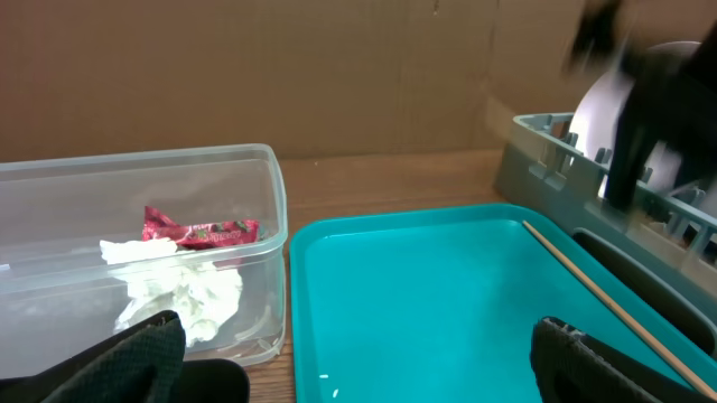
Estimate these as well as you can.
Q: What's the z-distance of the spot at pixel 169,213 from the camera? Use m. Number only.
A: 0.384
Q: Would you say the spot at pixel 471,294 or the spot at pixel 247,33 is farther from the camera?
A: spot at pixel 247,33
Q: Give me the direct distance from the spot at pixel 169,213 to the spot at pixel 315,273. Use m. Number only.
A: 0.169
